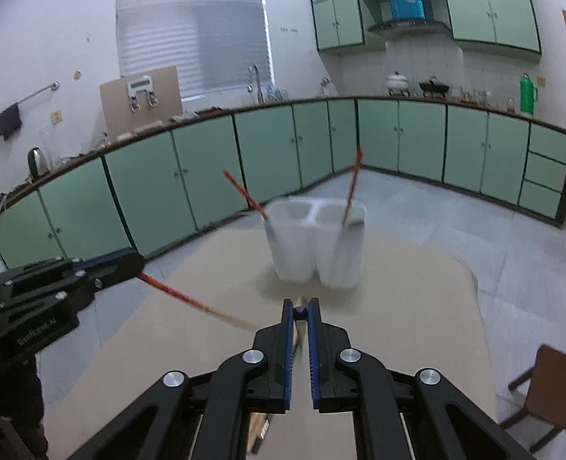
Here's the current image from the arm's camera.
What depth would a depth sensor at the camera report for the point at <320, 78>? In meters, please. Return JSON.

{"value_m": 2.54}

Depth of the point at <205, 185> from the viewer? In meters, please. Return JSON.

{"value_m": 1.60}

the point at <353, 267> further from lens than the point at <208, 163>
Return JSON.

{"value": false}

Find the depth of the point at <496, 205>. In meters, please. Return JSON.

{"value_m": 1.55}

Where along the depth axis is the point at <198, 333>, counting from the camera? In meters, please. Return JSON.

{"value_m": 0.35}

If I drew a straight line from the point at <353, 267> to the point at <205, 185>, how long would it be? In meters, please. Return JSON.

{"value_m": 1.41}

